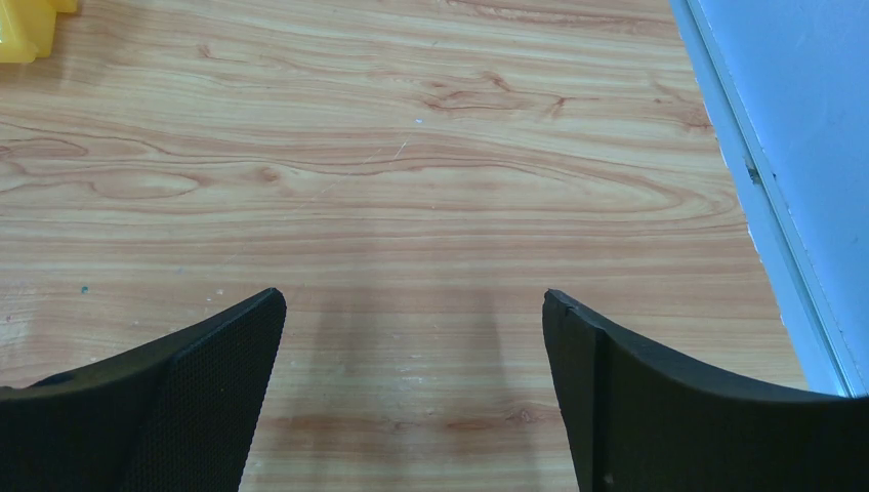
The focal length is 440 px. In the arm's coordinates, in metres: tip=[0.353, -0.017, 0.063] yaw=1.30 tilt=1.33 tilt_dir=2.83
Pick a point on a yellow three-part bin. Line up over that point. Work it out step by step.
Yellow three-part bin: at (34, 36)
Spot straight below the gripper: (398, 335)
Offset right in the picture ≈ -0.169 m
Offset up in the picture ≈ 0.118 m
Picture right, in the arm's axes = (cos(yaw), sin(yaw)) = (cos(1.30), sin(1.30)) = (0.267, 0.964)
Picture up, in the arm's axes = (-sin(yaw), cos(yaw)) = (-0.964, 0.267)
Move = offset right · picture right + offset up · picture up = -0.169 · (0.267, 0.964) + 0.118 · (-0.964, 0.267) = (-0.159, -0.131) m
Goal = tip + move = (0.353, -0.017) + (-0.159, -0.131) = (0.194, -0.148) m
Length of the move = √((-0.159)² + (-0.131)²) = 0.206 m
Lined up before moving (within 0.02 m)? 0.206 ≥ 0.02, so no
